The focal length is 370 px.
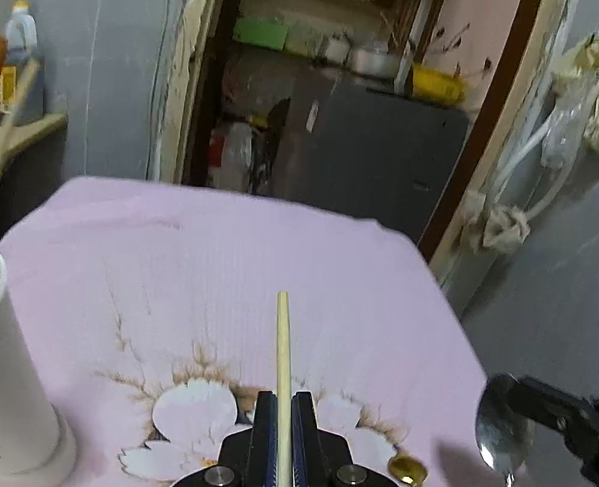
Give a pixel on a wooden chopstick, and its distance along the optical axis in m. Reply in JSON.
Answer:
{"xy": [282, 346], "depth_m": 0.132}

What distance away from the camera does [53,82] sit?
0.580m

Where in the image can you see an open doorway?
[337,69]

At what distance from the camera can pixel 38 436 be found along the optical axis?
12.2 centimetres

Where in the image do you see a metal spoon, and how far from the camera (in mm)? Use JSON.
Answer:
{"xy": [504, 434], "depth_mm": 171}

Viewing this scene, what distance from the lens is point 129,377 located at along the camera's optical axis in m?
0.209

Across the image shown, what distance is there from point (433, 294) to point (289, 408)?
337mm

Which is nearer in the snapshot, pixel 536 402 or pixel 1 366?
pixel 1 366

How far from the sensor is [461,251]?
83.7 centimetres

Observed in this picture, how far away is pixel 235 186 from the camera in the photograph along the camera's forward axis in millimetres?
1687

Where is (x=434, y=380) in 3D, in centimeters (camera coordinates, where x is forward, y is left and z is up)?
(29.0, -11.8, -11.4)

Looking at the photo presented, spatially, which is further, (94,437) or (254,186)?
(254,186)

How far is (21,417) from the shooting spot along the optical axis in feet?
0.358

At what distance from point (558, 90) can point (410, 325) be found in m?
0.667

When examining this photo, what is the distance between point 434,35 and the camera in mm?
1485

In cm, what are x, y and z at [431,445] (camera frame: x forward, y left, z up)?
(22.9, -9.9, -14.3)

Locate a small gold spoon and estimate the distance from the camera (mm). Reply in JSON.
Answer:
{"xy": [407, 471], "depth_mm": 202}

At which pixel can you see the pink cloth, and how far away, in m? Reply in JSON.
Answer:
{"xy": [198, 262], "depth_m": 0.320}

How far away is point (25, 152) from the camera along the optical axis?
635mm

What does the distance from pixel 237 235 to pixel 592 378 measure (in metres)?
0.685

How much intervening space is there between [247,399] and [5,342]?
0.522 feet

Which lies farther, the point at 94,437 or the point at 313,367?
the point at 313,367
